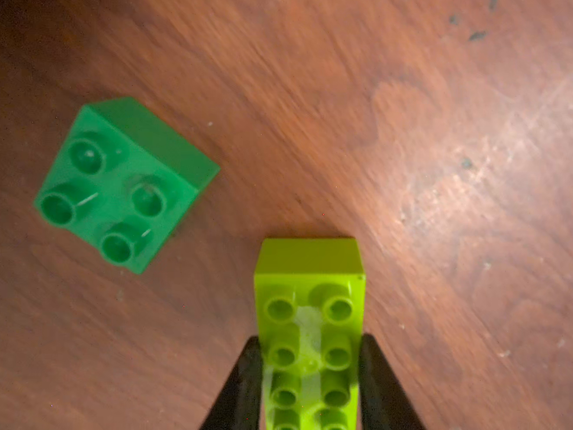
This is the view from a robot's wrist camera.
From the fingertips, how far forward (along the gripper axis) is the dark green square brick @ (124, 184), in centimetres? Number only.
0.5
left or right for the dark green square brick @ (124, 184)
left
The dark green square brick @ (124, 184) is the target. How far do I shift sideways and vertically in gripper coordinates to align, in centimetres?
5.0 left and 5.2 up
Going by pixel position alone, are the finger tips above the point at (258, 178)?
no
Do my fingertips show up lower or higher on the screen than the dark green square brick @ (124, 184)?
lower
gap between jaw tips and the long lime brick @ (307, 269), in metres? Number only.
0.028
